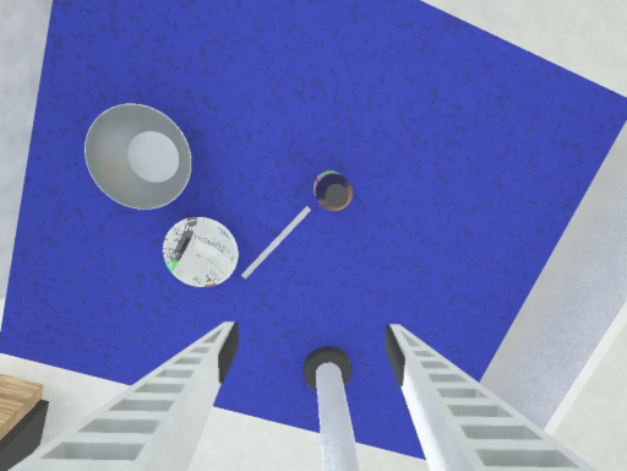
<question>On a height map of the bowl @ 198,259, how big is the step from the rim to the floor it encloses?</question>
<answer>32mm.</answer>
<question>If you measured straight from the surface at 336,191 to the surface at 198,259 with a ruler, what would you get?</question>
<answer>270mm.</answer>
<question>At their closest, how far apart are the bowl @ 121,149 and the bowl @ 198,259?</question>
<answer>35mm.</answer>
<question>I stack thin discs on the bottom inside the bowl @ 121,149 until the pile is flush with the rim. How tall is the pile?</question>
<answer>51mm.</answer>
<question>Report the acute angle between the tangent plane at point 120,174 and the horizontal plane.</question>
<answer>51 degrees.</answer>
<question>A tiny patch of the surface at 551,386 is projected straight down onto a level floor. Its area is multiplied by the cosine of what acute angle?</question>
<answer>90 degrees.</answer>
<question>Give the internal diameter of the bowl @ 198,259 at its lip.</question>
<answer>108mm.</answer>
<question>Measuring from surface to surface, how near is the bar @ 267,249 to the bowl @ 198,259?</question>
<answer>33mm.</answer>
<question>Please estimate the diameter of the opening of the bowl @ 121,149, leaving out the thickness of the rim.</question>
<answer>140mm.</answer>
